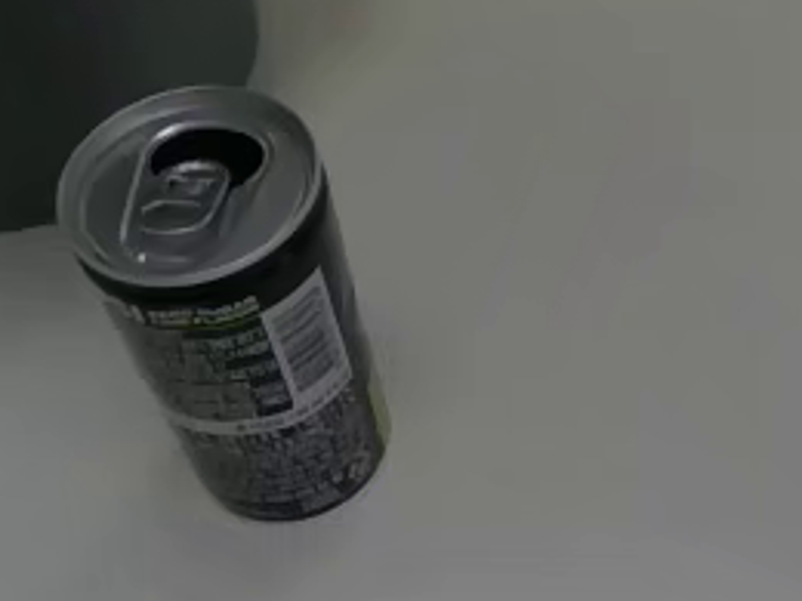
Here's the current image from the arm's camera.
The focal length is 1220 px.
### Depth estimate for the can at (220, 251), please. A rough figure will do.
24 cm

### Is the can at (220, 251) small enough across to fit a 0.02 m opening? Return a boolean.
False

